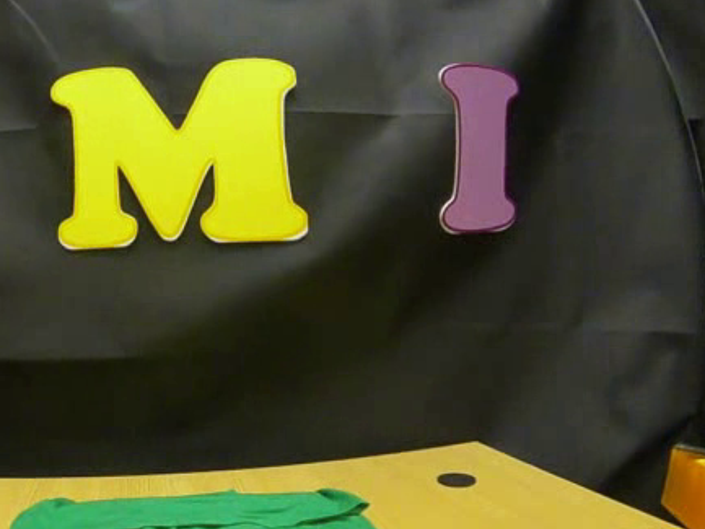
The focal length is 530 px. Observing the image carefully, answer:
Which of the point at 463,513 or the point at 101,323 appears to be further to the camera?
the point at 101,323

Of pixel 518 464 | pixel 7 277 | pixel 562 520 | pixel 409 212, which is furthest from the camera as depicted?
pixel 409 212

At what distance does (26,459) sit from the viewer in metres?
0.569

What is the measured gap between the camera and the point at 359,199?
0.782 meters

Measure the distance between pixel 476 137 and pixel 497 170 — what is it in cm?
7.0

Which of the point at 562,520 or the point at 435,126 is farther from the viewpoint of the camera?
the point at 435,126

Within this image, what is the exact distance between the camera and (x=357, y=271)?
2.584 feet

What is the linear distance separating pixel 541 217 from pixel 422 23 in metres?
0.455

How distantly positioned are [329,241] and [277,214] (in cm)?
8.8

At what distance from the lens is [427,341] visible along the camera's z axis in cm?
85.0

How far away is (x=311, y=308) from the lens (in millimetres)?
758

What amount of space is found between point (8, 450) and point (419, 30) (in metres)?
1.089

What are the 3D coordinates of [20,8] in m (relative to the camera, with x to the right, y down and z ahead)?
(-0.477, -0.520, 0.652)

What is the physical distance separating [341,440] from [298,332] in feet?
0.661

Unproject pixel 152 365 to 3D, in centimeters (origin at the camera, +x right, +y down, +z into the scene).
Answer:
(-26.9, 15.6, 65.7)

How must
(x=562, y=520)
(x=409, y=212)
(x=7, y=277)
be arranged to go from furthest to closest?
1. (x=409, y=212)
2. (x=7, y=277)
3. (x=562, y=520)

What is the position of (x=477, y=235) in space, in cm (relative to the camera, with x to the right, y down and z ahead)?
(21.9, -6.1, 88.6)

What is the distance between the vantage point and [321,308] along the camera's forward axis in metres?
0.765

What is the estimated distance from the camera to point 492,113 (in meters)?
0.899

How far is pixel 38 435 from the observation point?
0.583 meters

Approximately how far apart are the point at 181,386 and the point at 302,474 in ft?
0.720

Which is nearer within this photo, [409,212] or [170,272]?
[170,272]

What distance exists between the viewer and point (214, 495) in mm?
535
